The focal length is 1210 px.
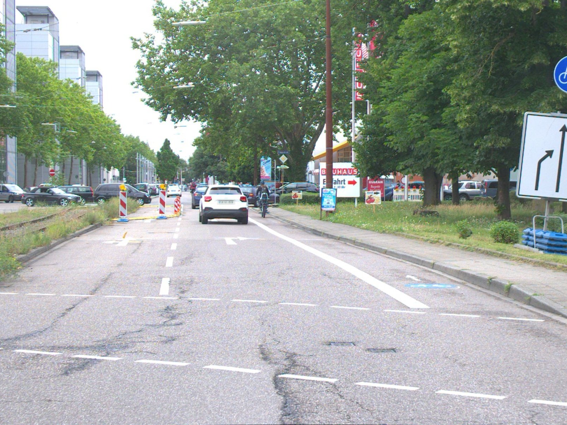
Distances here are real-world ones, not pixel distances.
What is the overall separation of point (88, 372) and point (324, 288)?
23.0 feet

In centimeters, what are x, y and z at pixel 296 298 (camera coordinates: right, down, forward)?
(15, 104, 1478)

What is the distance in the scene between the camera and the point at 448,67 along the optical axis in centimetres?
4459

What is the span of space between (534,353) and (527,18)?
29987 mm

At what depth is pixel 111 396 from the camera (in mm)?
8338

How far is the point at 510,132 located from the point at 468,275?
2030 centimetres

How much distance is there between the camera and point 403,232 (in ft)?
99.5

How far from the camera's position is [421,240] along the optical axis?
26220 millimetres

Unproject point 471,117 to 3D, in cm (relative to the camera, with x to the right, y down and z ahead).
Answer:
(597, -302, 3847)

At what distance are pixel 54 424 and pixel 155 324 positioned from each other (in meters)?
4.84

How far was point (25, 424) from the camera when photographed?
736 cm

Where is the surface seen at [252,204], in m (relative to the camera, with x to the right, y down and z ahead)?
(-1.17, -0.30, 45.79)

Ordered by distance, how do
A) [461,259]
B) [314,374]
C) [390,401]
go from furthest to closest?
[461,259]
[314,374]
[390,401]

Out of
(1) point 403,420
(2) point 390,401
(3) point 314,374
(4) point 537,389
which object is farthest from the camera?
(3) point 314,374

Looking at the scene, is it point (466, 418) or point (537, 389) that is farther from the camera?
point (537, 389)

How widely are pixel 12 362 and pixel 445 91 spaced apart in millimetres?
35106

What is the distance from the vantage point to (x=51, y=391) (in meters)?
8.49

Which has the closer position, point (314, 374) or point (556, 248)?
point (314, 374)

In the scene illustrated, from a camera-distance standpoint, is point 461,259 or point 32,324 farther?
point 461,259

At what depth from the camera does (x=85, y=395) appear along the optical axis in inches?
332

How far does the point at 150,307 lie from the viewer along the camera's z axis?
1395 centimetres

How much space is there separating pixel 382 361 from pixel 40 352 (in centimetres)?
288

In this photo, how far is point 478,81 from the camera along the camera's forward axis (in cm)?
3812
